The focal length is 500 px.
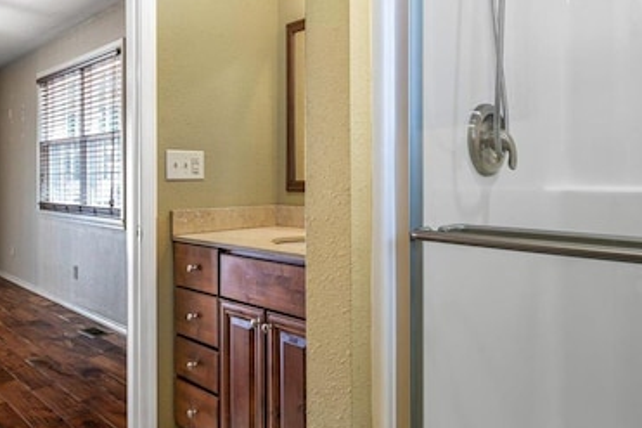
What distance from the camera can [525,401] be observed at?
1275 millimetres

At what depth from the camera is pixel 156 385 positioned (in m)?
2.08

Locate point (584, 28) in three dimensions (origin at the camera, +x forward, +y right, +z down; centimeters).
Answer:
(135, 77, -54)

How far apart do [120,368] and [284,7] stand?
228cm

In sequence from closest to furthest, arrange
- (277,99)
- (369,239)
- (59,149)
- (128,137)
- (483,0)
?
(369,239)
(483,0)
(128,137)
(277,99)
(59,149)

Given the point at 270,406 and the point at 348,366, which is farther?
the point at 270,406

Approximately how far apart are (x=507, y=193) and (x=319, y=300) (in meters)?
0.57

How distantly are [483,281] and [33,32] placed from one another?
15.7ft

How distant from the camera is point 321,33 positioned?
3.13 ft

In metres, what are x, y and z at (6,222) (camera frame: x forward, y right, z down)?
(5.89, -3.44, 0.06)

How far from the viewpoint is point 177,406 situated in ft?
7.00

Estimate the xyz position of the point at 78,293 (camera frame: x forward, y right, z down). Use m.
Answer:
(4.41, -1.97, 0.64)

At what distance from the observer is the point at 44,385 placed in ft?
9.53

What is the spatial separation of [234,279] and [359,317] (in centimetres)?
95

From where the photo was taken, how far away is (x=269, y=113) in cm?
244

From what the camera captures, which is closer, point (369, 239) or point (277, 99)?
point (369, 239)

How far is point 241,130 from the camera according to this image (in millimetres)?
2338

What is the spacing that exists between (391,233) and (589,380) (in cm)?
77

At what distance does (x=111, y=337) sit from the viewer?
3.76 m

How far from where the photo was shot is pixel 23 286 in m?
5.41

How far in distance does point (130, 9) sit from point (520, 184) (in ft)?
5.33

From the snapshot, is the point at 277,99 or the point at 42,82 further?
the point at 42,82

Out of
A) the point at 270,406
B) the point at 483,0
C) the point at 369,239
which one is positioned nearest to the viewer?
the point at 369,239
